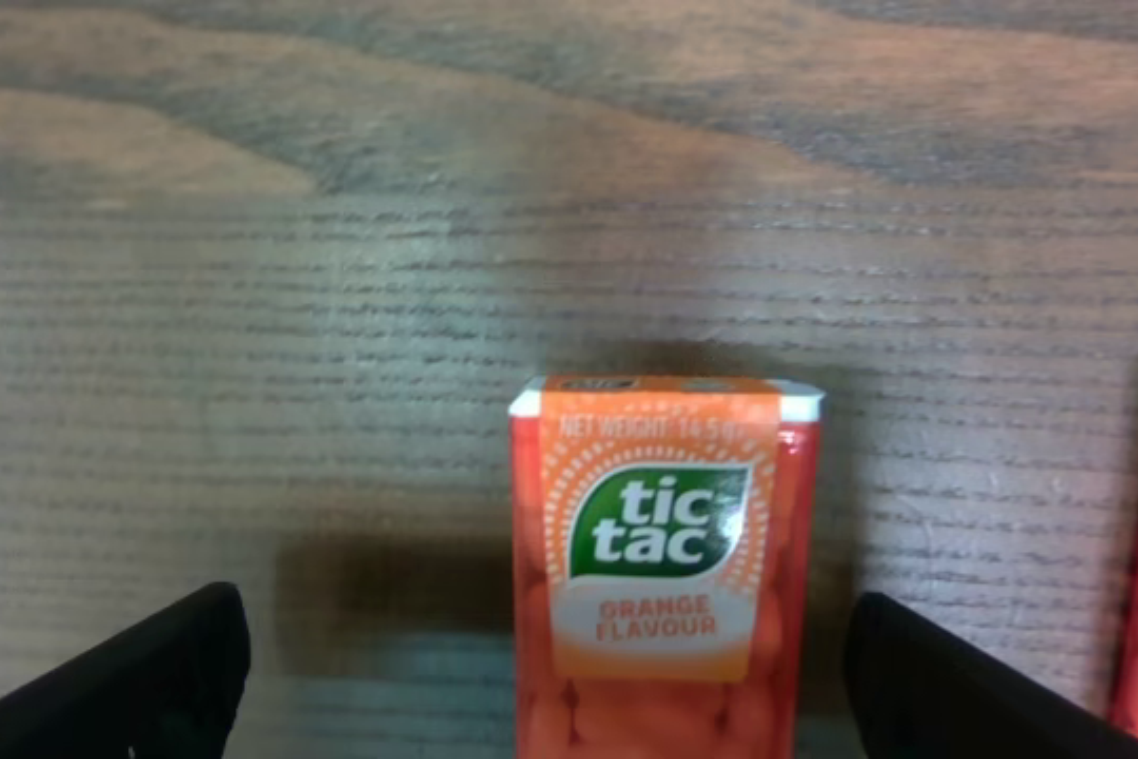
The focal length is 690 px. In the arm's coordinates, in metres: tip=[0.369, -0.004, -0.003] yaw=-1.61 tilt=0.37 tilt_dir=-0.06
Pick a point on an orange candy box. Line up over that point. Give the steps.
Orange candy box: at (662, 557)
Going straight down, the gripper lands at: (532, 634)
Gap right in the picture ≈ 0.015 m
Gap up in the picture ≈ 0.017 m
Picture right, in the arm's axes = (cos(yaw), sin(yaw)) = (cos(-1.61), sin(-1.61)) = (-0.039, -0.999)
Picture up, in the arm's axes = (-sin(yaw), cos(yaw)) = (0.999, -0.039)
Move = gap right · picture right + gap up · picture up = 0.015 · (-0.039, -0.999) + 0.017 · (0.999, -0.039) = (0.016, -0.016) m
New position = tip + move = (0.369, -0.004) + (0.016, -0.016) = (0.385, -0.020) m
Length of the move = √(0.016² + (-0.016)²) = 0.023 m
Already lined up (within 0.02 m)? 0.023 ≥ 0.02, so no
